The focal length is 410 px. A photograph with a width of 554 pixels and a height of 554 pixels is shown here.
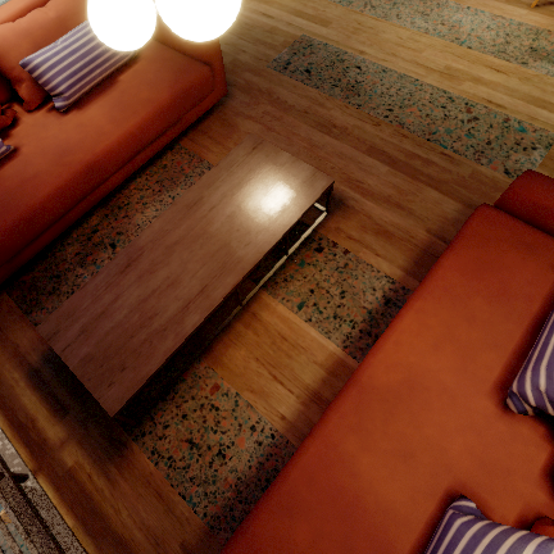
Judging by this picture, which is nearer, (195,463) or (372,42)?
(195,463)

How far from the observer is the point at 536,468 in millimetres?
1536

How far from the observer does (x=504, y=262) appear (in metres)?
1.86

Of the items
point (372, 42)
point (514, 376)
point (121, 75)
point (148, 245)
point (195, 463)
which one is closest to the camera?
point (514, 376)

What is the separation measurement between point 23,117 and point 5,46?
41 centimetres

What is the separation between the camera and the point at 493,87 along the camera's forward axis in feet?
9.75

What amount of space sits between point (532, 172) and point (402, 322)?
0.90 m

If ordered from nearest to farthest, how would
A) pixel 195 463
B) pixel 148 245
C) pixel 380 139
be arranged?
1. pixel 195 463
2. pixel 148 245
3. pixel 380 139

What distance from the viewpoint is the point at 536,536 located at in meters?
1.21

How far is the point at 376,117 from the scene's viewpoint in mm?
2878

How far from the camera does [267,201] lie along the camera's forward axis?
7.19 feet

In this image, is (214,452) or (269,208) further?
(269,208)

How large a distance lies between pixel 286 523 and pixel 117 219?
6.32 feet

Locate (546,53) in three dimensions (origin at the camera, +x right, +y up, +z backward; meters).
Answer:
(1.94, 1.64, -3.11)

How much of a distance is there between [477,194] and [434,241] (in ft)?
1.46

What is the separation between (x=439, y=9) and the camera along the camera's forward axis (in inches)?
134

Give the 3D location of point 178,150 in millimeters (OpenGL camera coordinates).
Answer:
(-702, 904, -2790)

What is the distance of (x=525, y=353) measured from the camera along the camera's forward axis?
5.57 ft

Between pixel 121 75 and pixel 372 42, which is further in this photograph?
pixel 372 42

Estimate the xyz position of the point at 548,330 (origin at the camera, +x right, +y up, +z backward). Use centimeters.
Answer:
(94, -18, -160)

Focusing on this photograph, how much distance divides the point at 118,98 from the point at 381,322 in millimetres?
2036

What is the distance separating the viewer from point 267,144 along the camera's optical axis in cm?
237

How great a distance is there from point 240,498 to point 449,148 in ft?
7.76
